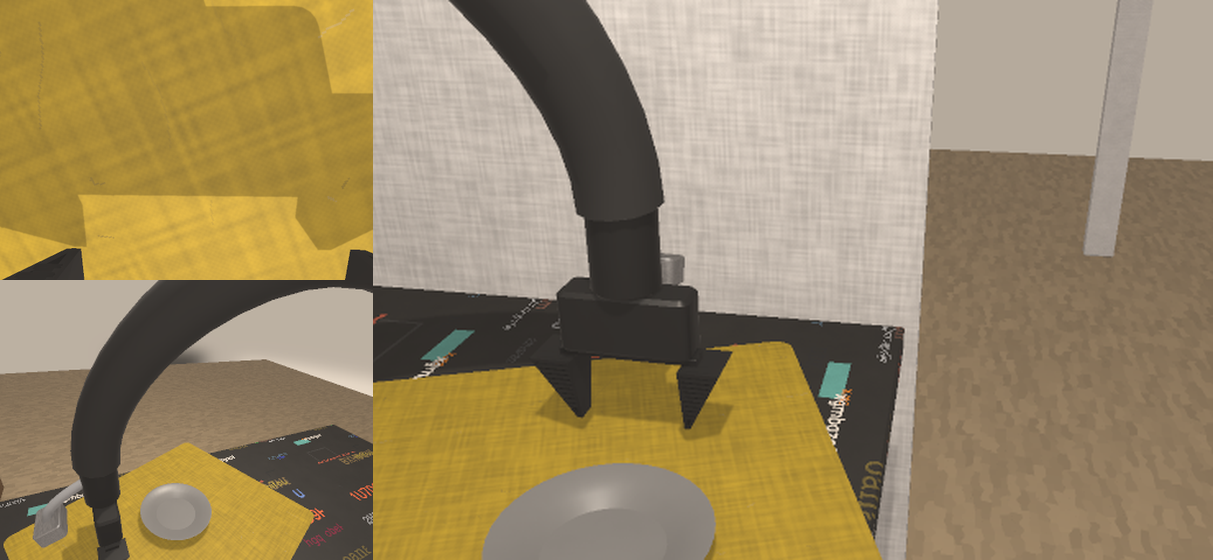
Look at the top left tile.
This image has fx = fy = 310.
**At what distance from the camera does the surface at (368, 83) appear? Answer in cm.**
Approx. 9.6 centimetres.

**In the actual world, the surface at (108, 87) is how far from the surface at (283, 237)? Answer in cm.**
Approx. 8.0 centimetres.

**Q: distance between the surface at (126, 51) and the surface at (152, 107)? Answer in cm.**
Approx. 1.8 centimetres.

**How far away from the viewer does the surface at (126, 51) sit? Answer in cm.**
Approx. 9.3 centimetres.

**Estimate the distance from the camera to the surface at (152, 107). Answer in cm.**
Approx. 9.8 centimetres.

